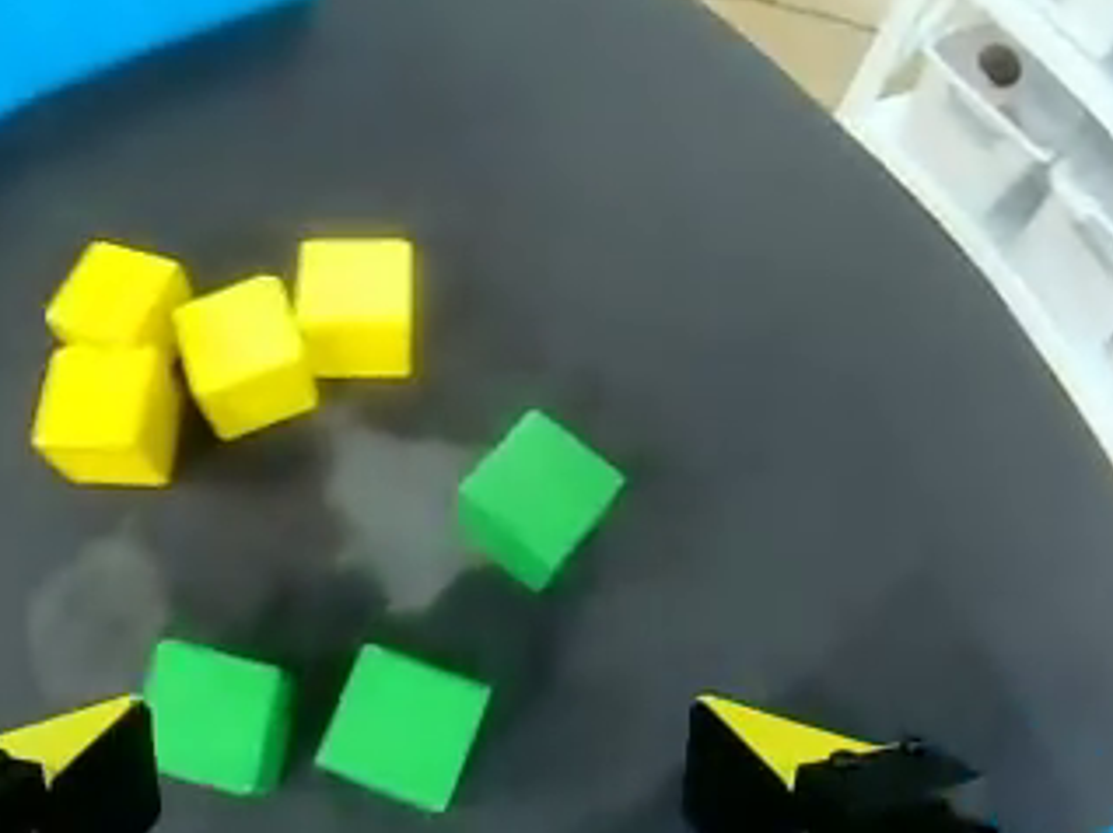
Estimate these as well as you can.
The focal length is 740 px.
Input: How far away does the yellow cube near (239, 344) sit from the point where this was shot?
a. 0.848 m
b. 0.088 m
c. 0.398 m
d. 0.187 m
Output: d
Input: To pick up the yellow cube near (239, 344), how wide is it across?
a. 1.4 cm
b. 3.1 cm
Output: b
